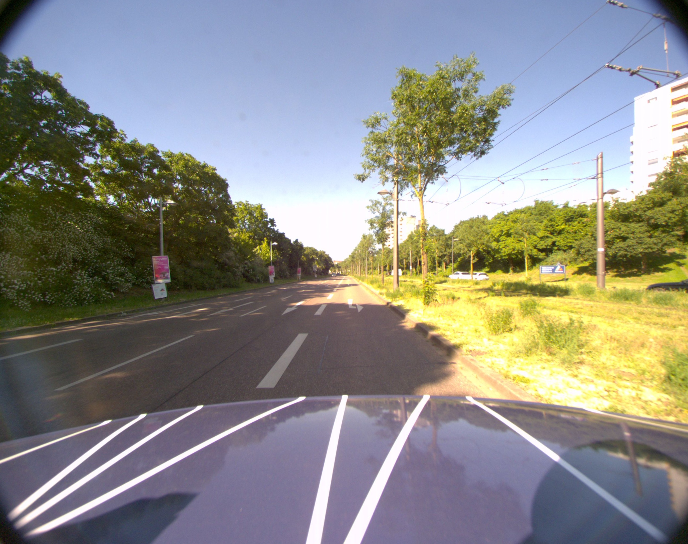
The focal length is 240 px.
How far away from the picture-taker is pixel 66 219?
14.1m

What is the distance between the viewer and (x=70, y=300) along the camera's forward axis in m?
11.1

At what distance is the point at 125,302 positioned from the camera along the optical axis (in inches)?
536

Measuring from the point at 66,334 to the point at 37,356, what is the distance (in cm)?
310

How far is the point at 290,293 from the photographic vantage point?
21329mm

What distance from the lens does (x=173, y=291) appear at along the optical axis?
19098 millimetres

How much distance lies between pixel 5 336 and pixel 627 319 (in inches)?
734

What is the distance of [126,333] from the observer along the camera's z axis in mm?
7631

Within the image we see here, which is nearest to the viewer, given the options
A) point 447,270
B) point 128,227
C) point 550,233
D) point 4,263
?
point 4,263

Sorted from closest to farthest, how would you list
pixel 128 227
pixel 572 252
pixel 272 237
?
pixel 128 227
pixel 572 252
pixel 272 237

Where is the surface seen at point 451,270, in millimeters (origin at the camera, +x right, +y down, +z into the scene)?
(26925, -1027, 61328)

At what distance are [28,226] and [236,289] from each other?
14888mm

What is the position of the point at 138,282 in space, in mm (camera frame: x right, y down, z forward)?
(-14029, 518, 16360)

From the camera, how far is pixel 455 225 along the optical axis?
53001 mm

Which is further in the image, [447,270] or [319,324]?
[447,270]

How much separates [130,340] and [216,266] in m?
25.2

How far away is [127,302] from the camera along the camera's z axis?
530 inches

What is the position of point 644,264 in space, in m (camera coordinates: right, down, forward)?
(30.79, -1.06, 24.84)

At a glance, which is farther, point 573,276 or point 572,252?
point 572,252

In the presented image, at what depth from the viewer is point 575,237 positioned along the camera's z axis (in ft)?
111

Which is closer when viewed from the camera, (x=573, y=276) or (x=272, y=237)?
(x=573, y=276)

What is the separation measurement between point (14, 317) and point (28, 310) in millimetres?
773

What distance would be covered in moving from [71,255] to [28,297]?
11.2 ft
